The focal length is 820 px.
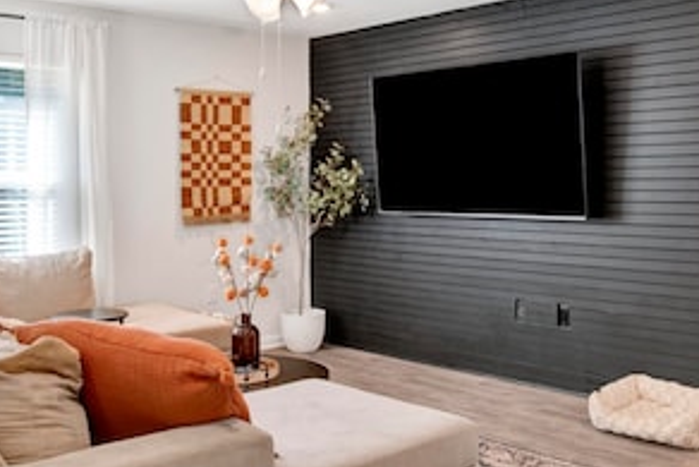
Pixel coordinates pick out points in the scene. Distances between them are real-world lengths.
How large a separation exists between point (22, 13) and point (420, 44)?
2701mm

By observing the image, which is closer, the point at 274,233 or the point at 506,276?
the point at 506,276

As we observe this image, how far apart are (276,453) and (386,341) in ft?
12.4

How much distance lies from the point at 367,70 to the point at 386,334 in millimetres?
2050

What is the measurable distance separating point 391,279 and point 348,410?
3.24 meters

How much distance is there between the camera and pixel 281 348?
6.68 meters

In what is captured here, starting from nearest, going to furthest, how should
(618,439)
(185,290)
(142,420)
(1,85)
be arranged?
(142,420)
(618,439)
(1,85)
(185,290)

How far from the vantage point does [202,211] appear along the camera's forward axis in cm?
609

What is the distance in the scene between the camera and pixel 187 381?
7.17ft

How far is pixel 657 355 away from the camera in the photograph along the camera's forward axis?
15.4ft

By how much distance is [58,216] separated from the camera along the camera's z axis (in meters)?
5.29

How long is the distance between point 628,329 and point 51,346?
11.9ft

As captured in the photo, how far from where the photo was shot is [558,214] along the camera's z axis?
4.99m

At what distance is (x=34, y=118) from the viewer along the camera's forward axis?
5130 mm

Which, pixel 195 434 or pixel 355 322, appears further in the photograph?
pixel 355 322

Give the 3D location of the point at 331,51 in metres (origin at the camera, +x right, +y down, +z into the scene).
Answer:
(-0.15, -1.50, 6.64)

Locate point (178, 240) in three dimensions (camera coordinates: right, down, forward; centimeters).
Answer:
(-125, 4, 601)

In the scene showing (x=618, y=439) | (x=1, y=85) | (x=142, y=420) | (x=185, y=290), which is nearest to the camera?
(x=142, y=420)

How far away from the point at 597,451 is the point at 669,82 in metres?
2.07

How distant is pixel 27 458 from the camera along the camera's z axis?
2.02m

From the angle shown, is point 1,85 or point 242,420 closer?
point 242,420

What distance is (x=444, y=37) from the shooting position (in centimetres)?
574

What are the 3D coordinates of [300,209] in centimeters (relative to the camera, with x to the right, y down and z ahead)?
(-39, -20, 651)
